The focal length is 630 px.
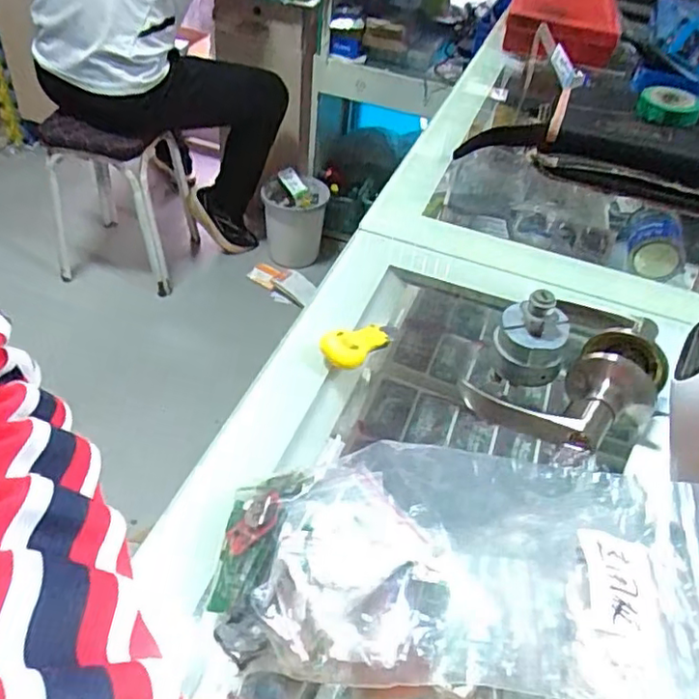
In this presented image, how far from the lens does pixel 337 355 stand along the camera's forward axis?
1.607ft

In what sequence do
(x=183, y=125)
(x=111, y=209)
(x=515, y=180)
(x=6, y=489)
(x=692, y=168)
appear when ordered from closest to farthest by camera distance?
(x=6, y=489), (x=692, y=168), (x=515, y=180), (x=183, y=125), (x=111, y=209)

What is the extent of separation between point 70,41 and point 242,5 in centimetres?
50.8

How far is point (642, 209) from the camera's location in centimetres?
111.7

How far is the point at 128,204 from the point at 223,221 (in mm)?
287

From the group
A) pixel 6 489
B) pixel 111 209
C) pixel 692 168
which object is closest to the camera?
pixel 6 489

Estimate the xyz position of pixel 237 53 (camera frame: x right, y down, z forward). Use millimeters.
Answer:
(-375, -994, 2096)

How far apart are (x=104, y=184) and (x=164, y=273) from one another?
30.9 cm

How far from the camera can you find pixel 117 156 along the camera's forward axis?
5.596 feet

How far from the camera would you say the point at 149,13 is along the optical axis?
1.392 meters

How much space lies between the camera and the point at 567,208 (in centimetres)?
119.3

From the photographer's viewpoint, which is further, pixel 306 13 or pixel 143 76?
pixel 306 13

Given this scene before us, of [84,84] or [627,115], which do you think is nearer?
[627,115]

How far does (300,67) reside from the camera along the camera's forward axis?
73.84 inches

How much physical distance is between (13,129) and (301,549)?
7.728ft

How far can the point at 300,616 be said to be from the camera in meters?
0.316

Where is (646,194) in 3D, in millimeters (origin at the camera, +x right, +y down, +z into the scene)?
(341, -178, 713)

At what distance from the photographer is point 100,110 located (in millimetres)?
1632

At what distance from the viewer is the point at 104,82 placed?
1.505m

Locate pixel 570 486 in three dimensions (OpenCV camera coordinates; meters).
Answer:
(0.130, 0.080, 0.367)

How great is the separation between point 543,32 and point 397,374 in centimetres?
66.0

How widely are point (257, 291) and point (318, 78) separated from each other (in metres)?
0.680

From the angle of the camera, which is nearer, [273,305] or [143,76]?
[143,76]
